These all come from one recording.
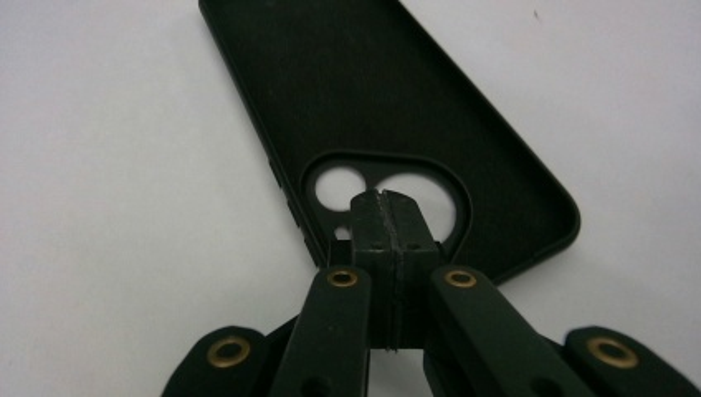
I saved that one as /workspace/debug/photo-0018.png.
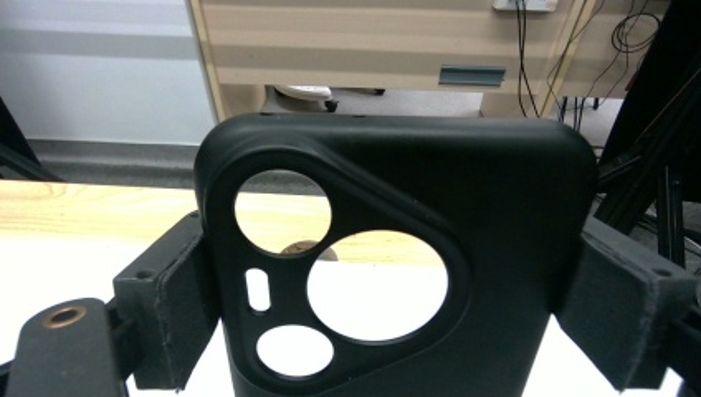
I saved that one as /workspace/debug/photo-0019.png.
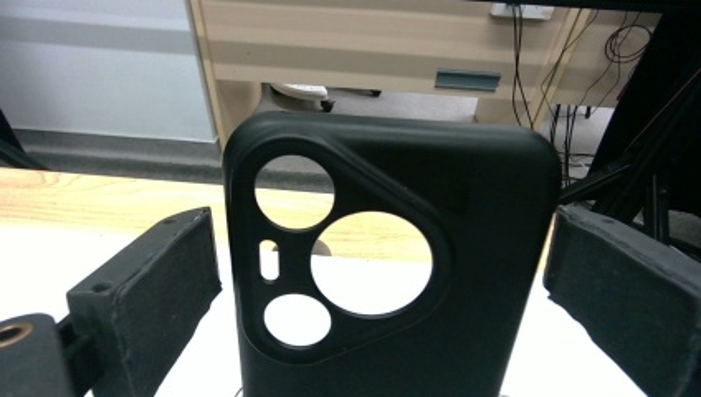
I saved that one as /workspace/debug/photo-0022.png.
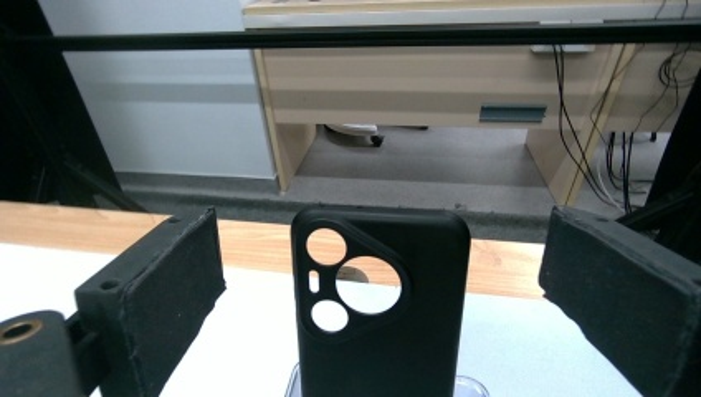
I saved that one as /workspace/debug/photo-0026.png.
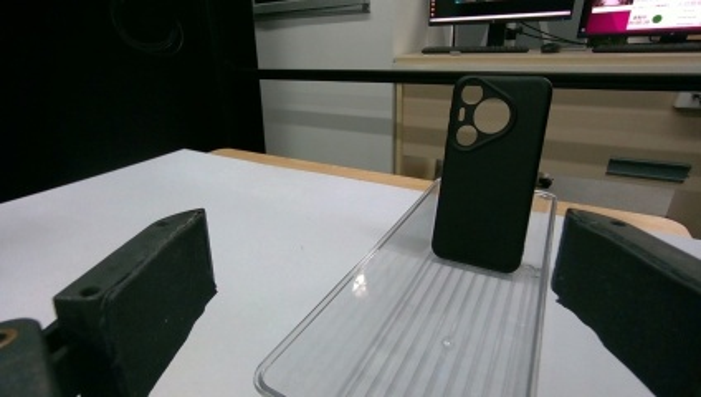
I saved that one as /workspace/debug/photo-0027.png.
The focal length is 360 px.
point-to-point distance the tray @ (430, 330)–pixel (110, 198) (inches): 19
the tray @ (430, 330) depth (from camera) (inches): 10
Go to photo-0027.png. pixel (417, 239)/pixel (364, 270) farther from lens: pixel (417, 239)
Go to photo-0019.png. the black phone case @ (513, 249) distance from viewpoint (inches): 3
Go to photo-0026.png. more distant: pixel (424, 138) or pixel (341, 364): pixel (424, 138)
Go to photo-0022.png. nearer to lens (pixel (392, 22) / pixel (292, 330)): pixel (292, 330)
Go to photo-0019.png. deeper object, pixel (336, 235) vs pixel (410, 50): pixel (410, 50)
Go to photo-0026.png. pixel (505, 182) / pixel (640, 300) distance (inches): 66
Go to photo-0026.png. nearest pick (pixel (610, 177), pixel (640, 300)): pixel (640, 300)
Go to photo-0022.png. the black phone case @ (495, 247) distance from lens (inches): 3
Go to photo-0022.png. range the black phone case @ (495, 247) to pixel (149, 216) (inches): 12
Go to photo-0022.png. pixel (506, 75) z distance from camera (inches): 47
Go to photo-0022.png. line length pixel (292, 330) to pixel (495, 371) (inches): 6
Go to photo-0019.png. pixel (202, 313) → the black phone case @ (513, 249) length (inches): 3
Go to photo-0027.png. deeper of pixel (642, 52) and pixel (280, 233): pixel (642, 52)
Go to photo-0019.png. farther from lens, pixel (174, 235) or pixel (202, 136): pixel (202, 136)
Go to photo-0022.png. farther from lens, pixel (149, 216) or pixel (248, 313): pixel (149, 216)
